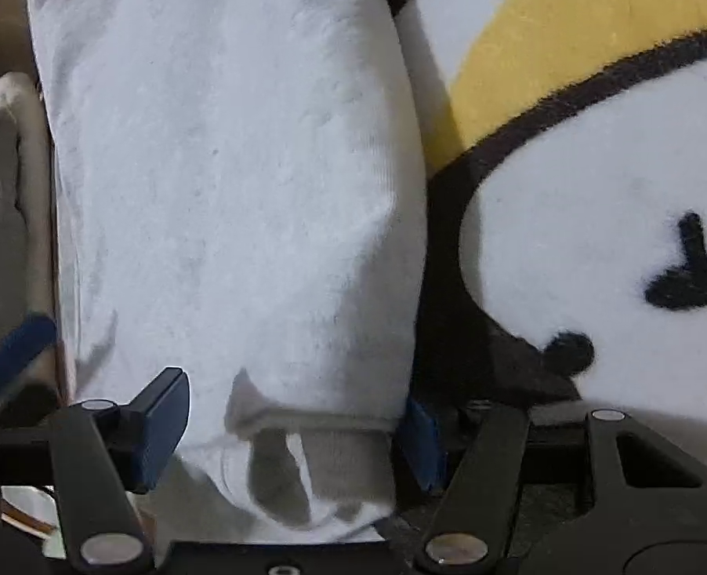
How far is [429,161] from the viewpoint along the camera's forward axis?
0.493ft

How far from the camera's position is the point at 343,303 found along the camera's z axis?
136mm

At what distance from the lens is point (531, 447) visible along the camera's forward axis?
0.09 metres

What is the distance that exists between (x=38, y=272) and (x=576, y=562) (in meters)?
0.55

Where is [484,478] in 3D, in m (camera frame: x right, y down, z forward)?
(0.018, 0.026, 0.076)

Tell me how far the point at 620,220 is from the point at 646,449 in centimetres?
4.9

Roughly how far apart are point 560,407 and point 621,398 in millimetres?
15

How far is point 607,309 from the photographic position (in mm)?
115

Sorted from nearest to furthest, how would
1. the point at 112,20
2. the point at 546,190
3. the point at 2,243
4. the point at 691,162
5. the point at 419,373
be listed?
the point at 691,162 < the point at 546,190 < the point at 419,373 < the point at 112,20 < the point at 2,243

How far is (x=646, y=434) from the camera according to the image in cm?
8.5

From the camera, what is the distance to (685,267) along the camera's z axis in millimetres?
101

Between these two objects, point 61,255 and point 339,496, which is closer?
point 339,496

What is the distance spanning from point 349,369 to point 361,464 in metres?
0.02

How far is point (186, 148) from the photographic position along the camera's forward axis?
0.716 ft

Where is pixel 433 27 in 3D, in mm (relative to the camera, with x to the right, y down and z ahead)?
(23, -69, 146)

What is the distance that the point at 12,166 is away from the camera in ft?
1.61

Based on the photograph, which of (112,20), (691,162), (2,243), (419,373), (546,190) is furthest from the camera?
(2,243)

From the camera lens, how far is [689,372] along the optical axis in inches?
3.99

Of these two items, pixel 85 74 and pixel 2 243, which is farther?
pixel 2 243

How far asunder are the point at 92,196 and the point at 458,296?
0.716 feet

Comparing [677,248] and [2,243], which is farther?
[2,243]

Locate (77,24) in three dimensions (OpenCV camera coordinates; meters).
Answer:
(-0.152, -0.147, 0.278)

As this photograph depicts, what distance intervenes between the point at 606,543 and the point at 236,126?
170 mm
